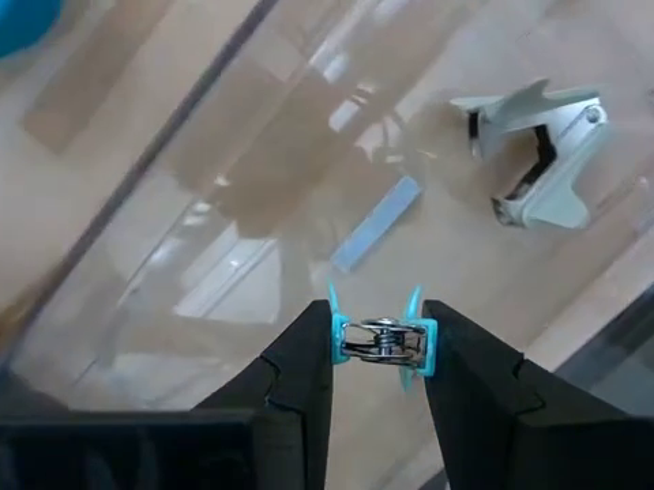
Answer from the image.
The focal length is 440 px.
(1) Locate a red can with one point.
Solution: no red can visible
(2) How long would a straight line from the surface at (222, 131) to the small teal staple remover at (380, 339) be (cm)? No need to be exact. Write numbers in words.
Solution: ten centimetres
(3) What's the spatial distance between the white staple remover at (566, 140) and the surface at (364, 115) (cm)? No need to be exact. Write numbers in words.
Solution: seven centimetres
